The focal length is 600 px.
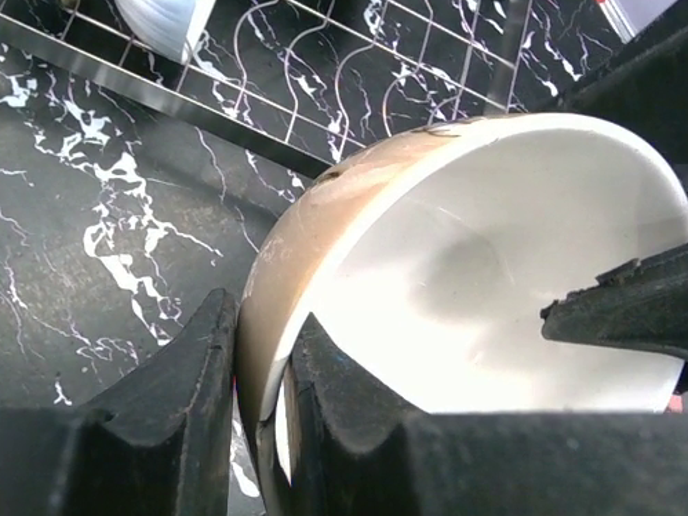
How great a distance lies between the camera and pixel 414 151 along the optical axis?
0.386 ft

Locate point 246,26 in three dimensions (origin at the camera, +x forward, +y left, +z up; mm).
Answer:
(443, 75, 176)

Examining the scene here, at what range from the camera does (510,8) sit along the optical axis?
55.5 centimetres

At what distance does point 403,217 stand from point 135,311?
254 mm

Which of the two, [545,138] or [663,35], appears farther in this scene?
[663,35]

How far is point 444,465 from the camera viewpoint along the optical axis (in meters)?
0.03

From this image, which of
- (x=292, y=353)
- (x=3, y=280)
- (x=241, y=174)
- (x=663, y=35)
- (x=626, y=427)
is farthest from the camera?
(x=241, y=174)

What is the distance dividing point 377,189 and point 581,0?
59.0 centimetres

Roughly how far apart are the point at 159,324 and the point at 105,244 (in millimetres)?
63

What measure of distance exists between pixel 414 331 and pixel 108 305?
24.6cm

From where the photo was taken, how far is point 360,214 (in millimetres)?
105

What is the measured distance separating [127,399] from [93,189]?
32.9 cm

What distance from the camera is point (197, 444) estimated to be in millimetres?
67

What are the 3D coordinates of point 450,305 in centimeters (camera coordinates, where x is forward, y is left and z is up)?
(18.9, -3.2, -1.4)

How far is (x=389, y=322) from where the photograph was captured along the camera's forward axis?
7.25 inches

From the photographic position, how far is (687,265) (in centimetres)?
13.4

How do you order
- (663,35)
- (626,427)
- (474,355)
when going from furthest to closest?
(474,355) → (663,35) → (626,427)

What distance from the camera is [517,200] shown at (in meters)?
0.16

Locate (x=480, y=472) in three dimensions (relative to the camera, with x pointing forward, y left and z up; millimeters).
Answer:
(33, -7, -11)

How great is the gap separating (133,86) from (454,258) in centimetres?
23.2

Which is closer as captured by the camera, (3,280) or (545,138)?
(545,138)

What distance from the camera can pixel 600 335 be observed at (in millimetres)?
150
